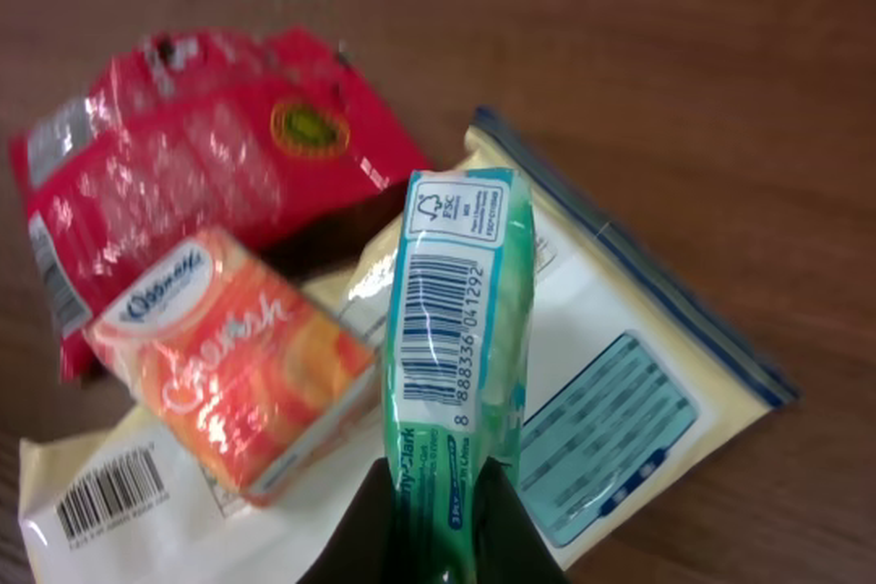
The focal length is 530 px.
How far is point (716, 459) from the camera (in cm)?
17.0
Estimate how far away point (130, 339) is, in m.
0.15
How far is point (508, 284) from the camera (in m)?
0.09
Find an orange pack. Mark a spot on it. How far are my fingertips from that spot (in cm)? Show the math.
Where the fingertips would meet: pixel (436, 484), depth ≈ 9.5 cm
Orange pack: pixel (227, 354), depth ≈ 14.7 cm
Ahead = object depth - fingertip depth = 14.7 - 9.5 = 5.2 cm
Right of the fingertips ≈ -5.9 cm
Down from the fingertips ≈ -1.7 cm
Total distance = √(ahead² + right² + down²) = √(5.2² + (-5.9)² + (-1.7)²) = 8.0 cm
